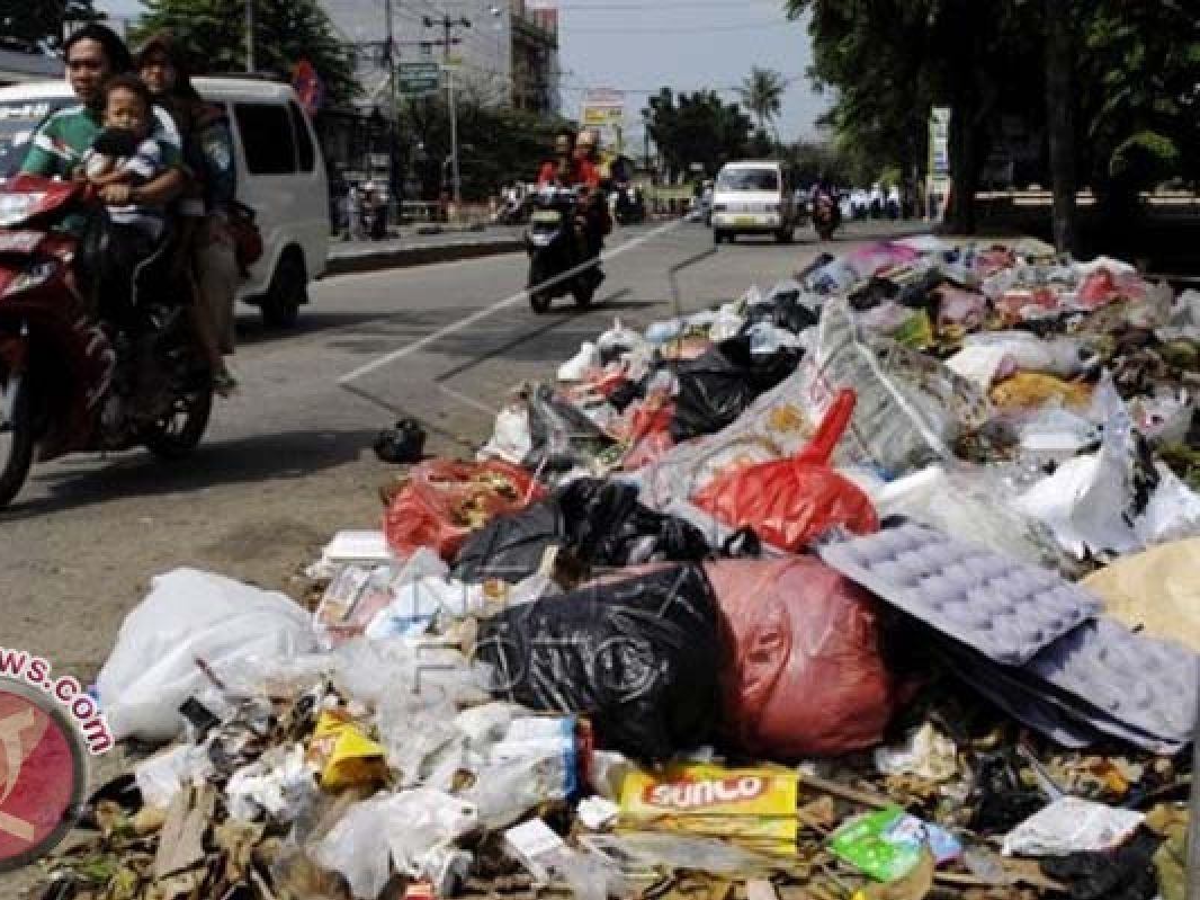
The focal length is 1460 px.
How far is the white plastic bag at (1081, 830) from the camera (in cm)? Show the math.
Edges: (1012, 828), (1141, 823)
Physical size ≈ 25.0 cm
Size in pixels = √((1141 - 1012)² + (828 - 823)²) = 129 px
Distance = focal length × physical size / size in pixels = 1460 × 25.0 / 129 = 282.9 cm
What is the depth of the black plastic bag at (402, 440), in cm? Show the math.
Edges: (373, 440), (426, 440)
Physical size ≈ 24.4 cm
Size in pixels = 426 - 373 = 53 px
Distance = focal length × physical size / size in pixels = 1460 × 24.4 / 53 = 672.2 cm
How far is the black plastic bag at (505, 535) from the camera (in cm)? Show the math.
Edges: (451, 568), (560, 526)
Physical size ≈ 32.0 cm
Size in pixels = √((560 - 451)² + (568 - 526)²) = 117 px
Distance = focal length × physical size / size in pixels = 1460 × 32.0 / 117 = 399.3 cm
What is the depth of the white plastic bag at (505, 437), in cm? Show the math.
Edges: (513, 403), (513, 464)
Physical size ≈ 25.9 cm
Size in pixels = 464 - 403 = 61 px
Distance = focal length × physical size / size in pixels = 1460 × 25.9 / 61 = 619.9 cm
